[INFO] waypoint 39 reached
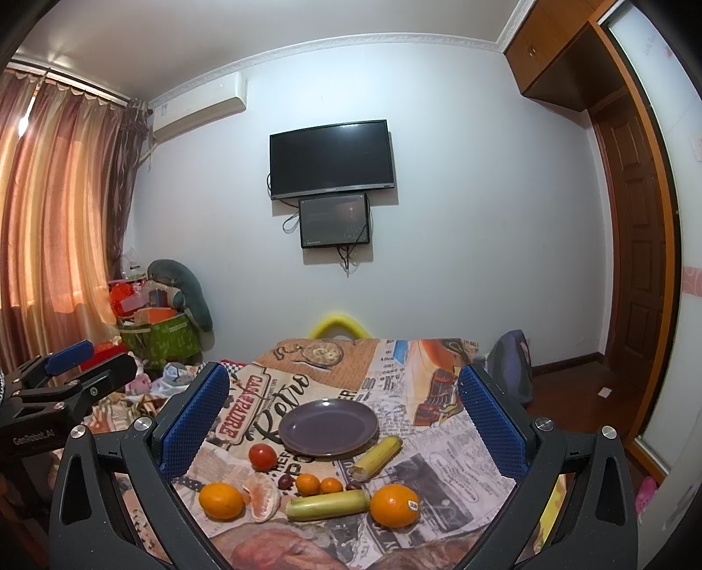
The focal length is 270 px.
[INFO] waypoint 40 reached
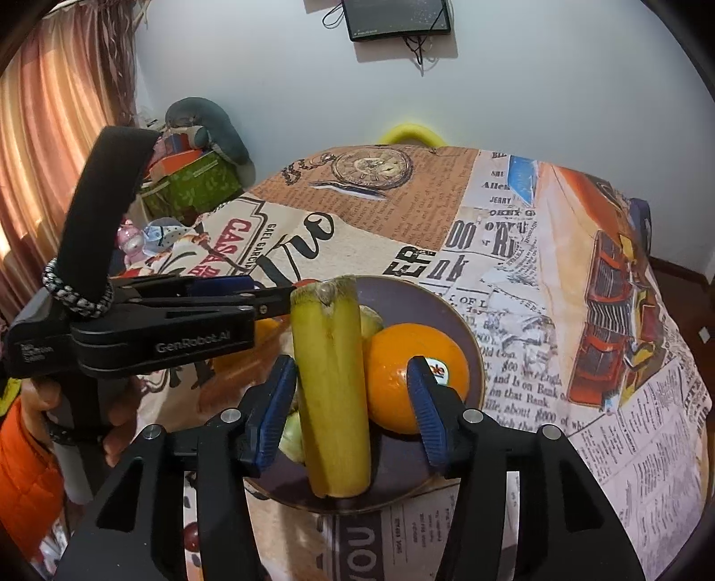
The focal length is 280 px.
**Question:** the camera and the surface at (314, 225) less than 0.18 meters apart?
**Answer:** No.

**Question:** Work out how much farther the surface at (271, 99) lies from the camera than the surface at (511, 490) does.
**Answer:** Close to 0.95 meters.

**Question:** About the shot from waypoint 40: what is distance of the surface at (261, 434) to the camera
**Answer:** Looks like 0.07 meters.

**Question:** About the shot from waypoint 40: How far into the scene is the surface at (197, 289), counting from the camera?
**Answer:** Maybe 0.17 meters.

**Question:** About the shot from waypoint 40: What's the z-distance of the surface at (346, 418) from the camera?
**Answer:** That's 0.12 meters.

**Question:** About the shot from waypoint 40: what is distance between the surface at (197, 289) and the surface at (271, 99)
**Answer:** Roughly 1.34 meters in a straight line.

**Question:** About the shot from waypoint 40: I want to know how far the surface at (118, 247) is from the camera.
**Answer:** I'd estimate 0.69 meters.

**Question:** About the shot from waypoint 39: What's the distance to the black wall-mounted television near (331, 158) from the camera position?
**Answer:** About 1.43 meters from the camera.

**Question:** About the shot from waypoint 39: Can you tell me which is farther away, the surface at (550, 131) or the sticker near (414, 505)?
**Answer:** The surface at (550, 131), it's more distant.

